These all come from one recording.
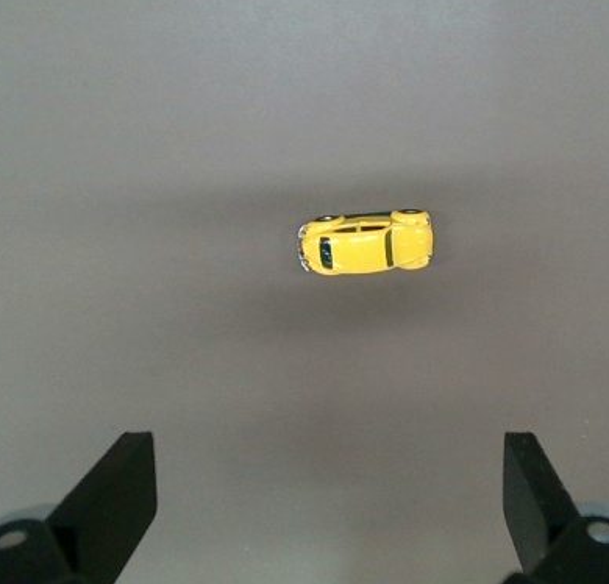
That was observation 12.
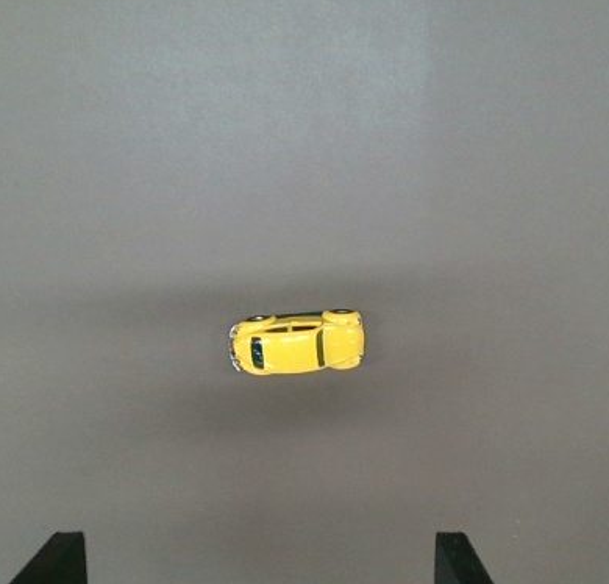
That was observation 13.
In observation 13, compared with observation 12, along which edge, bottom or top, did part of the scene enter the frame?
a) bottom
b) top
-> b)
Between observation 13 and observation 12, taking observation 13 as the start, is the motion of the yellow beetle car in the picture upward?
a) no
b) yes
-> b)
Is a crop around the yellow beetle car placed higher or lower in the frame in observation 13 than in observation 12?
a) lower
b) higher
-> a)
